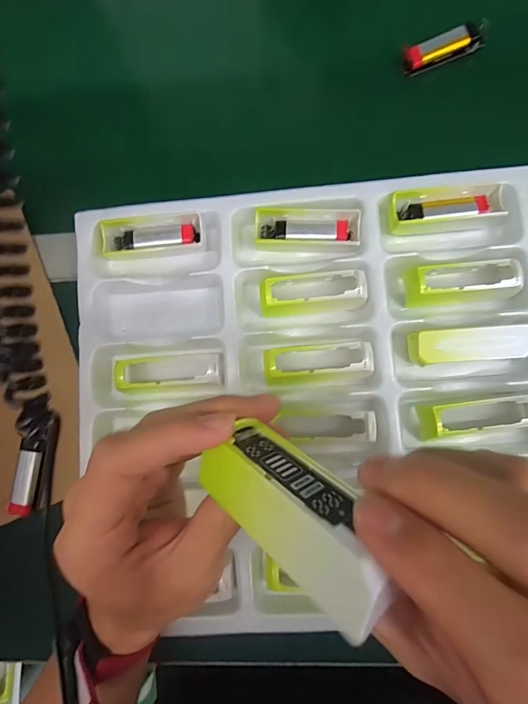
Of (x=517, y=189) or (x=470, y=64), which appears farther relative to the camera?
(x=470, y=64)

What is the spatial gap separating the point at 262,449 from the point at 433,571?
0.07 metres

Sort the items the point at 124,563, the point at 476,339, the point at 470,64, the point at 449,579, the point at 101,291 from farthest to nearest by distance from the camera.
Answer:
the point at 470,64 > the point at 101,291 > the point at 476,339 > the point at 124,563 > the point at 449,579

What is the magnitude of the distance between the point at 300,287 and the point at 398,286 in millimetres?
78

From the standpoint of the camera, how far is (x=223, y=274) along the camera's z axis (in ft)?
0.98

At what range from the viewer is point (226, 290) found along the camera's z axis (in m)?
0.30

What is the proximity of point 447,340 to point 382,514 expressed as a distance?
209 mm

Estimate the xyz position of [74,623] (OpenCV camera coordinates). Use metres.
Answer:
(-0.097, 0.140, 0.201)

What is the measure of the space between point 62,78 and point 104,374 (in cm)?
74.8

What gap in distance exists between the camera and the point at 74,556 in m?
0.14

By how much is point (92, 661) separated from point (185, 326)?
0.22 meters

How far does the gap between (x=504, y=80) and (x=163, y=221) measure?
2.781ft

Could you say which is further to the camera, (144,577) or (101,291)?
(101,291)

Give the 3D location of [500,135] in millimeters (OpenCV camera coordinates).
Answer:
(497, -454, 818)

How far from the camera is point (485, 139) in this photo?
839 millimetres

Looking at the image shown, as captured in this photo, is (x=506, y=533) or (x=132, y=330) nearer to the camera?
(x=506, y=533)

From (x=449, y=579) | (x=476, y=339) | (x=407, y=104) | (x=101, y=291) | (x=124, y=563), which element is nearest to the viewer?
(x=449, y=579)

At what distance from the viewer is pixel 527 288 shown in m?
0.28

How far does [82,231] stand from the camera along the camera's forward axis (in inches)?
12.18

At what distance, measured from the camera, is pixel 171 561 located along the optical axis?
0.16 m

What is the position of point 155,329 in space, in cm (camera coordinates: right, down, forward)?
(-9.0, -1.8, 32.3)

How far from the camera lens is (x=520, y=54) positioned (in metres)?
0.74

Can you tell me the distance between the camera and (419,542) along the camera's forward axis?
0.09m
